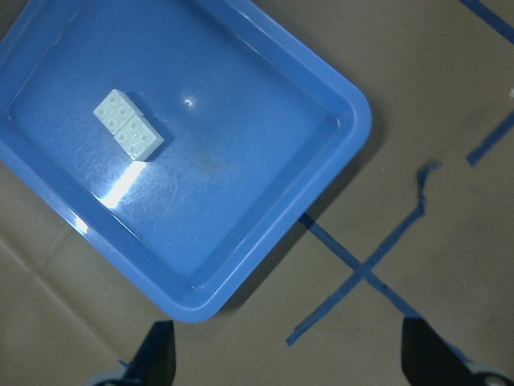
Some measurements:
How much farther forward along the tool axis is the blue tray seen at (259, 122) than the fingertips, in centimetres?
Still 20.6 centimetres.
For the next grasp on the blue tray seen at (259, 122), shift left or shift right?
Pretty sure it's left.
